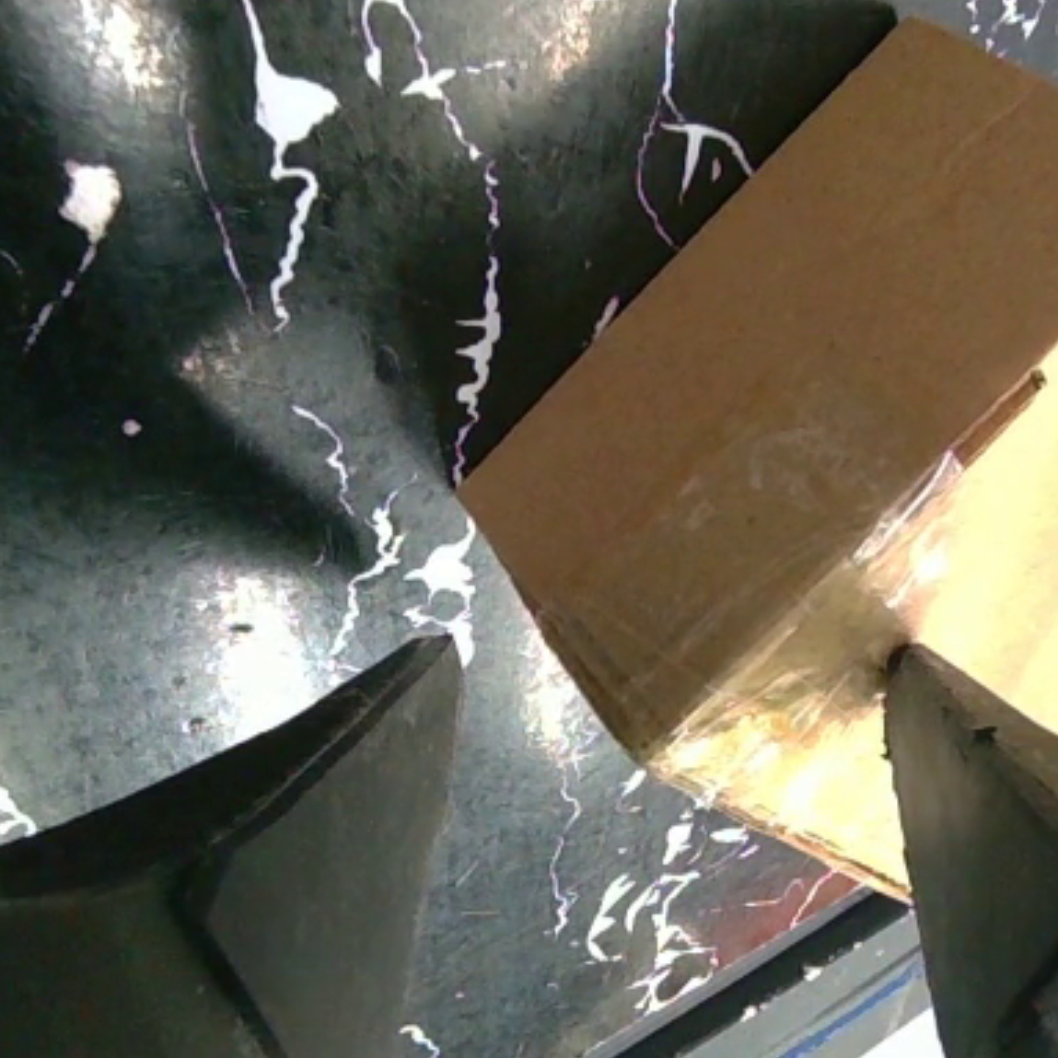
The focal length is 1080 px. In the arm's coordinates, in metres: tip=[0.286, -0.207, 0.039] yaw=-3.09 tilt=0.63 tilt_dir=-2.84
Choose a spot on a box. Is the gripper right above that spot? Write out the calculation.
Box: pixel (926, 393)
Going straight down, the gripper lands at: (666, 660)
Error right in the image ≈ 0.024 m
Error up in the image ≈ 0.044 m
Image right, in the arm's axes = (cos(yaw), sin(yaw)) = (cos(-3.09), sin(-3.09)) = (-0.999, -0.052)
Image up, in the arm's axes = (-sin(yaw), cos(yaw)) = (0.052, -0.999)
Move = error right * image right + error up * image up = 0.024 * (-0.999, -0.052) + 0.044 * (0.052, -0.999) = (-0.022, -0.045) m
Target = tip + move = (0.286, -0.207) + (-0.022, -0.045) = (0.264, -0.252) m
Distance to move = sqrt((-0.022)^2 + (-0.045)^2) = 0.050 m
Lined up (within 0.02 m)? 0.050 >= 0.02, so no
